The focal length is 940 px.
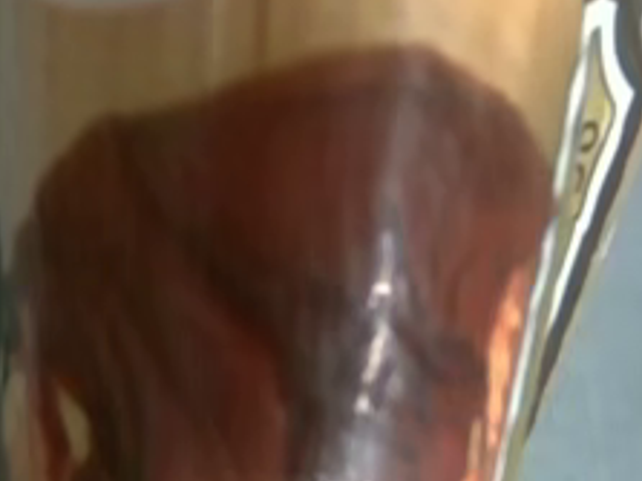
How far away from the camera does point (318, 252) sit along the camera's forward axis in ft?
0.184

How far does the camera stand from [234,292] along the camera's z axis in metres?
0.056

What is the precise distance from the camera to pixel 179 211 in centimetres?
5.7

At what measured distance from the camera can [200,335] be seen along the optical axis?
0.056 metres

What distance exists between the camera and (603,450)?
0.127m

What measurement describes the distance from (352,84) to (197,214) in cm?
1.2

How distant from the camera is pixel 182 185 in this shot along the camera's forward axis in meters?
0.057

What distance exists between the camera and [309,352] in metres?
0.056

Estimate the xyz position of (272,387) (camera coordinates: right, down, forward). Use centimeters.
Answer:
(-0.3, 0.9, 5.5)

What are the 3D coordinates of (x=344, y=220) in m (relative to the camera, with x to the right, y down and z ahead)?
(0.001, -0.001, 0.057)

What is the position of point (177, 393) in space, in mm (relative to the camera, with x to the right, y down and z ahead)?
(-9, 9, 55)

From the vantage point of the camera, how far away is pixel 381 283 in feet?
0.188

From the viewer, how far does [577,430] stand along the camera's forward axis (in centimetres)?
12.5
